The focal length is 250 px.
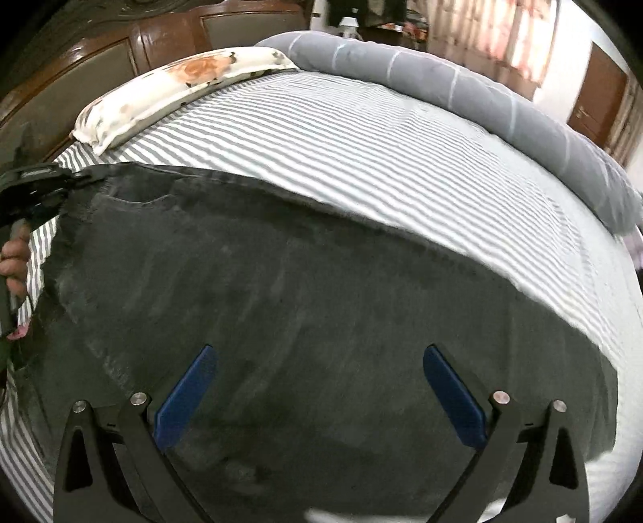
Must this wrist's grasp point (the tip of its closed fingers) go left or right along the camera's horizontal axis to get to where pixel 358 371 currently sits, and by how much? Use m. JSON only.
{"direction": "right", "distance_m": 0.025}

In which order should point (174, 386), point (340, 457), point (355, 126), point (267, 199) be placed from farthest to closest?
1. point (355, 126)
2. point (267, 199)
3. point (340, 457)
4. point (174, 386)

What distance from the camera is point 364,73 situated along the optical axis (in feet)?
1.826

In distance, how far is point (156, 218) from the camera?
22.6 centimetres

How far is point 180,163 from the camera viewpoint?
11.22 inches

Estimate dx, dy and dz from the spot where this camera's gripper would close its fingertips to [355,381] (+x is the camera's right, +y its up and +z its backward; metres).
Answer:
(0.023, -0.039, -0.029)

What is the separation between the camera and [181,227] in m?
0.220

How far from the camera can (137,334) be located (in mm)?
160

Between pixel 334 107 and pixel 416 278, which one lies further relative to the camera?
pixel 334 107

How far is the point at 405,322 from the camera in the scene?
18.3 centimetres

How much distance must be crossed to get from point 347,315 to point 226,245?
0.397 feet

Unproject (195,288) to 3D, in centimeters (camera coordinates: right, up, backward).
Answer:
(-10.3, -1.3, -18.7)

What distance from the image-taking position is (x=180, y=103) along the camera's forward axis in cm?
40.1

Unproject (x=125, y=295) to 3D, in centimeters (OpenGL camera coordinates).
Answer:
(-17.9, -2.1, -17.6)

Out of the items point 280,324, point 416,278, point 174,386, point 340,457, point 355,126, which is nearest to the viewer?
point 174,386

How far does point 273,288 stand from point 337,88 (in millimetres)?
573

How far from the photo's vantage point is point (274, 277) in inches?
7.76

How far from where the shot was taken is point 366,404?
150mm

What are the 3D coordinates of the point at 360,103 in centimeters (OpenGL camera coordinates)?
(8.5, 35.8, -43.4)

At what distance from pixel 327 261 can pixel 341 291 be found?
3.0 centimetres

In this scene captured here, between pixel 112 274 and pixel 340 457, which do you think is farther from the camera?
pixel 112 274

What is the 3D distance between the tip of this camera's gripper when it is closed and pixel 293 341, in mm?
48

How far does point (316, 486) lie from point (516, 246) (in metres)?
0.328

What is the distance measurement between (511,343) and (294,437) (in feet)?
0.665

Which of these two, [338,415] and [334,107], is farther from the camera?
[334,107]

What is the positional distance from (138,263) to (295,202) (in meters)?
0.172

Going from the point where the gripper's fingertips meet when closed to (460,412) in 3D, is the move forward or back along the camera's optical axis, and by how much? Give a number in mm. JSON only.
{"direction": "back", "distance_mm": 57}
